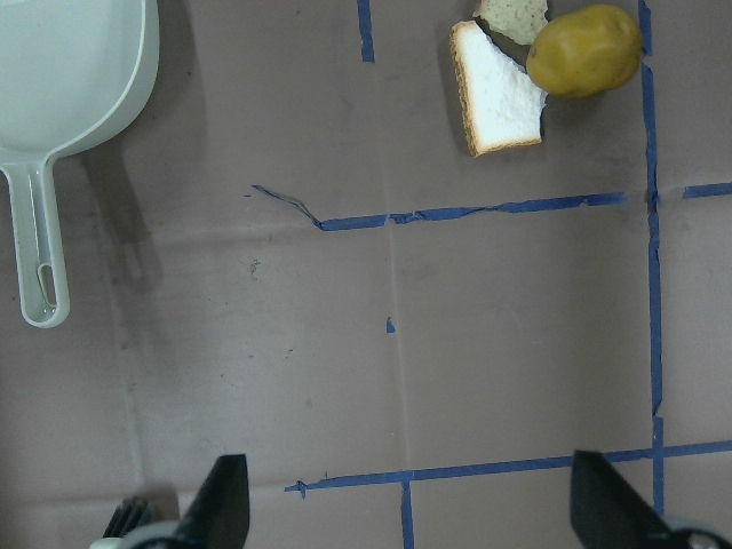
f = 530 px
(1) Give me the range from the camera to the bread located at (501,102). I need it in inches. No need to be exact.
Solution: 17 inches.
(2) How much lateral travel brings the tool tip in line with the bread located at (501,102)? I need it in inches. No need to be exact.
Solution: Right 4 inches.
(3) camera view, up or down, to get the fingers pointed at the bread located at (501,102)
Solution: Up.
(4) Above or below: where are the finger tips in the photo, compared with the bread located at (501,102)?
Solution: Below.
